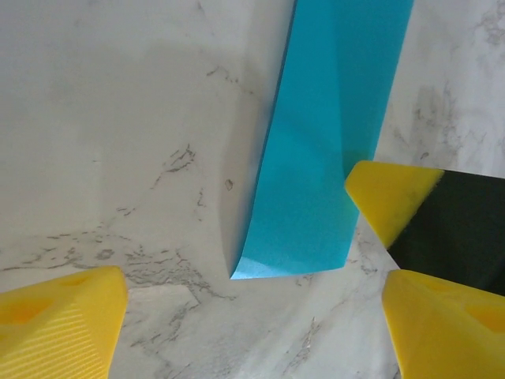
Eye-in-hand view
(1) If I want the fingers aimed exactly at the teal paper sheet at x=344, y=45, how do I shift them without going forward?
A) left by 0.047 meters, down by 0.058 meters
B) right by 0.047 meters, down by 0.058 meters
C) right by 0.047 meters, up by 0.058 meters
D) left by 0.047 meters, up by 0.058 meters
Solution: C
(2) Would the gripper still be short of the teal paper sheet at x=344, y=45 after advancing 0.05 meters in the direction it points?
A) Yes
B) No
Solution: A
